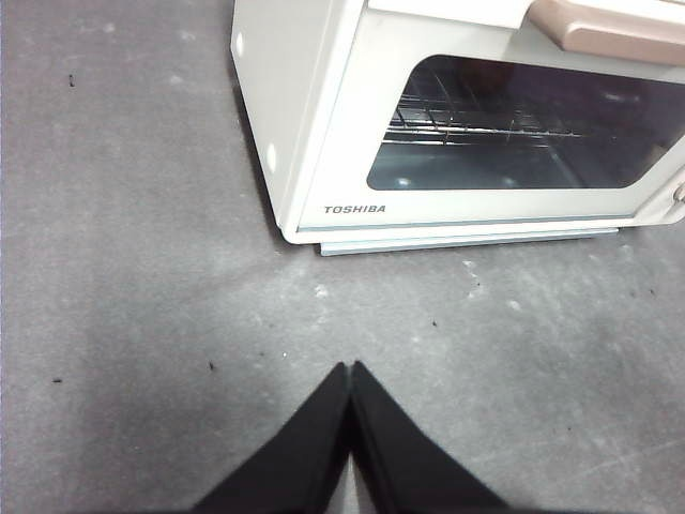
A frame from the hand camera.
For a student exercise: find the displacement, in the gripper frame, from the fingertips to the beige handle @ x=579, y=27. (Unit: centimetres) Use signs: + is right and up and forward.
9.0, 8.9, 10.9
